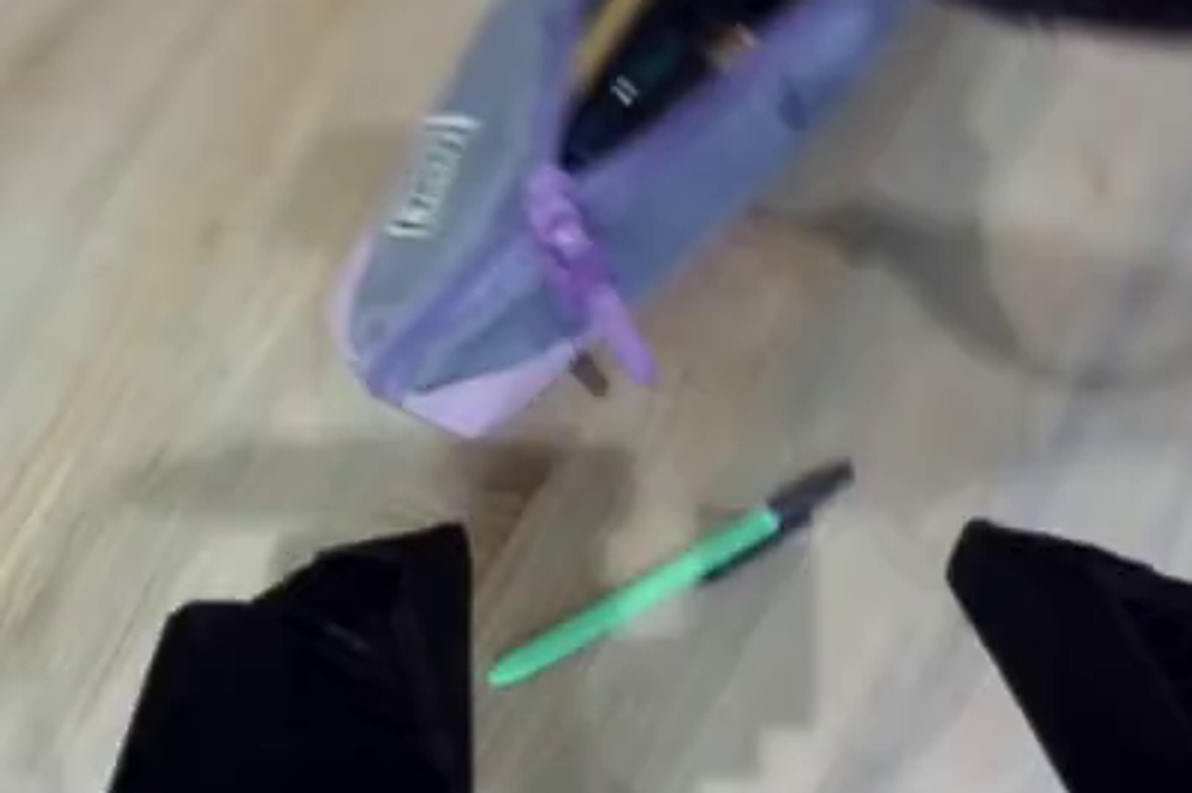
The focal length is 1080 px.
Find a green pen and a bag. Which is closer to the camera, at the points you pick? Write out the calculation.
Green pen: at (716, 555), depth ≈ 37.8 cm
Bag: at (517, 254), depth ≈ 29.8 cm
Comparison: 29.8 < 37.8
Closer: bag
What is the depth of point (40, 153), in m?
0.384
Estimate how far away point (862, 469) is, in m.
0.391
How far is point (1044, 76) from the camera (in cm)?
40.3
